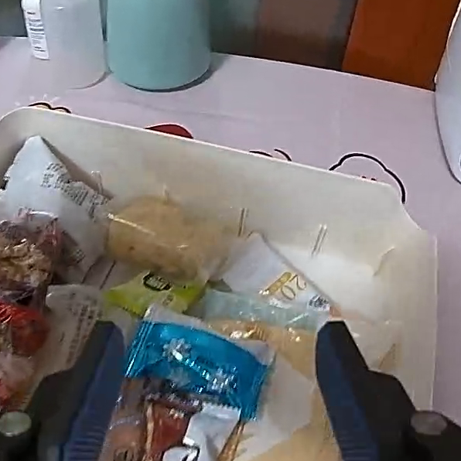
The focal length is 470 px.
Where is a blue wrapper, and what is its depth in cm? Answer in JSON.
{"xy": [206, 365], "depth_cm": 24.7}
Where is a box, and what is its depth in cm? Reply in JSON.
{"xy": [348, 232], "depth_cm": 33.8}
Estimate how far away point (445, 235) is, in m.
0.387
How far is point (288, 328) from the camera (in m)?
0.284
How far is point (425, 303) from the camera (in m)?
0.254
